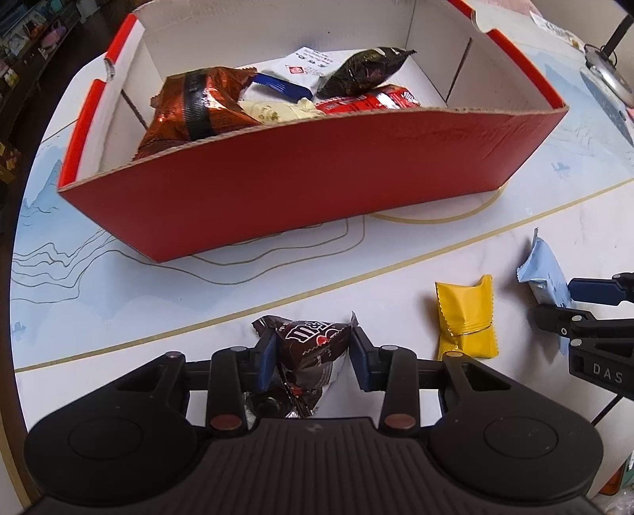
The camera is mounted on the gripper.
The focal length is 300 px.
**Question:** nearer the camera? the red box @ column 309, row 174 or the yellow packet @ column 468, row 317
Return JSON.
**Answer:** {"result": "red box"}

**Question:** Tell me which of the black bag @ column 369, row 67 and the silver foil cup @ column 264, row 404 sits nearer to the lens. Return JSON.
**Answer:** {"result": "silver foil cup"}

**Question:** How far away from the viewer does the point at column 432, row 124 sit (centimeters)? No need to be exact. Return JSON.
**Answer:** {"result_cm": 11}

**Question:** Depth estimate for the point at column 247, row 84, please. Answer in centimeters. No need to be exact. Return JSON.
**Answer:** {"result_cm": 19}

